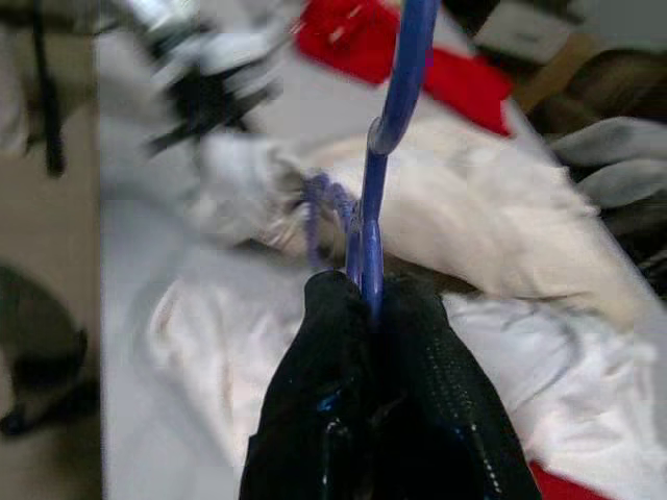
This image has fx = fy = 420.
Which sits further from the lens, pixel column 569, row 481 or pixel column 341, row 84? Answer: Pixel column 341, row 84 is farther.
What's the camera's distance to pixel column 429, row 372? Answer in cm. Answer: Looks like 6.2 cm.
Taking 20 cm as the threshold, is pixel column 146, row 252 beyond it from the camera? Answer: yes
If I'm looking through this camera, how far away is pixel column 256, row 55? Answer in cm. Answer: I'd estimate 27.8 cm.
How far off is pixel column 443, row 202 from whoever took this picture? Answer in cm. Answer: Estimated at 31.2 cm.
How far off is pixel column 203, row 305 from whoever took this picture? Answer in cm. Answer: Depth: 30.3 cm.
